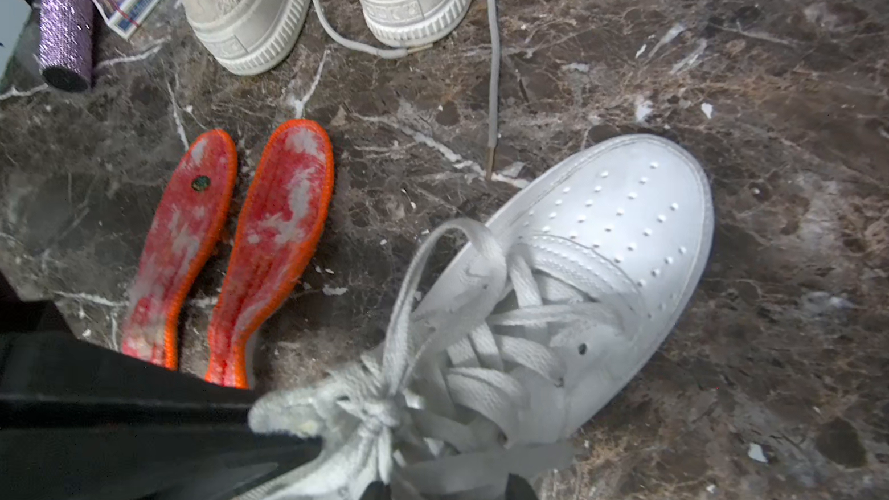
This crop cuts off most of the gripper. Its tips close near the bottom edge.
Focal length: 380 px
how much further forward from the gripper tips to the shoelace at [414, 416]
approximately 2.0 cm
